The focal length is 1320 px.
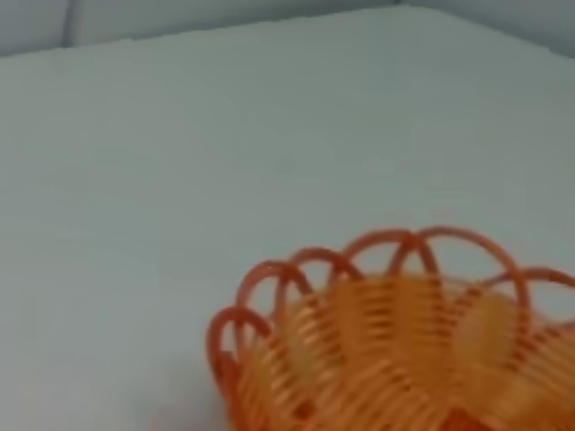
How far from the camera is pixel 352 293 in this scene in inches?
16.46

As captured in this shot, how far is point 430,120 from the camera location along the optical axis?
0.731m

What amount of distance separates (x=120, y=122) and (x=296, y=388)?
240mm

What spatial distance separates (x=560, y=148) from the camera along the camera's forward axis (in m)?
0.749

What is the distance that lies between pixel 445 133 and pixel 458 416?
12.71 inches

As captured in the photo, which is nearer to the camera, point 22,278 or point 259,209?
point 22,278

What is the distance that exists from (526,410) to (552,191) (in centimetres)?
26.3

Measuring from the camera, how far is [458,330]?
0.435m

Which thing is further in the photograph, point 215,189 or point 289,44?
point 289,44

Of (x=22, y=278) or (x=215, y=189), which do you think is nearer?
(x=22, y=278)

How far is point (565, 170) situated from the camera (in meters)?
0.712

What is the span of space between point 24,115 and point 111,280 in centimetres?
14.7

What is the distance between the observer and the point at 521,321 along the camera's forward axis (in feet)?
1.436

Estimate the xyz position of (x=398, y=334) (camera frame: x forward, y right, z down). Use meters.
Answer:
(0.426, 0.034, 0.037)

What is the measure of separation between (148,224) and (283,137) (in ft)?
0.496

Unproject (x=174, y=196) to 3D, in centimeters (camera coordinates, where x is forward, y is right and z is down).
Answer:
(53.4, -4.5, -0.8)

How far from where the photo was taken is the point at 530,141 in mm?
742

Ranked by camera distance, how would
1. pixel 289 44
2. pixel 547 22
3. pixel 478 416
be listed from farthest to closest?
pixel 547 22 > pixel 289 44 > pixel 478 416

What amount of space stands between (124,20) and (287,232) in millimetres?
230

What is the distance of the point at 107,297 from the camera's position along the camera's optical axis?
440 millimetres

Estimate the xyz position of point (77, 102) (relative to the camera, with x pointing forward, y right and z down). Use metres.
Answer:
(0.605, -0.097, -0.052)

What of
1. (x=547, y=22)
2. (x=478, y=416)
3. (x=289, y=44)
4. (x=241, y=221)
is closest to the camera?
(x=478, y=416)

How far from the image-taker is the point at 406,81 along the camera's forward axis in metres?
0.796
